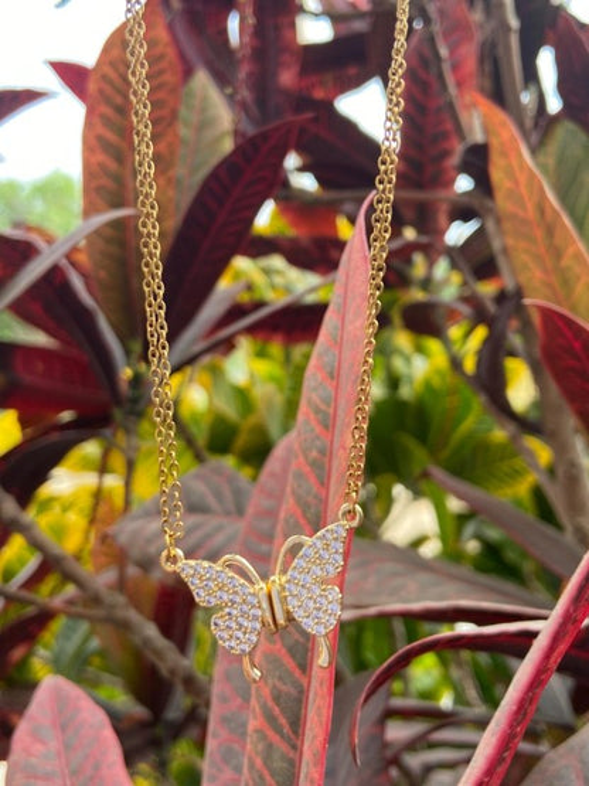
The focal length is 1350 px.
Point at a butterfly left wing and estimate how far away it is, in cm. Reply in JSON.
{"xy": [312, 579], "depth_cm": 19.1}
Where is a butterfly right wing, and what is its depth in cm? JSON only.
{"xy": [230, 601], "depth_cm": 19.7}
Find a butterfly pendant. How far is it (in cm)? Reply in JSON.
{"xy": [273, 592], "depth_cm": 19.3}
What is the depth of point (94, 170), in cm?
25.8
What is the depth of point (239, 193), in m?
0.254
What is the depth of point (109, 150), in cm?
25.6
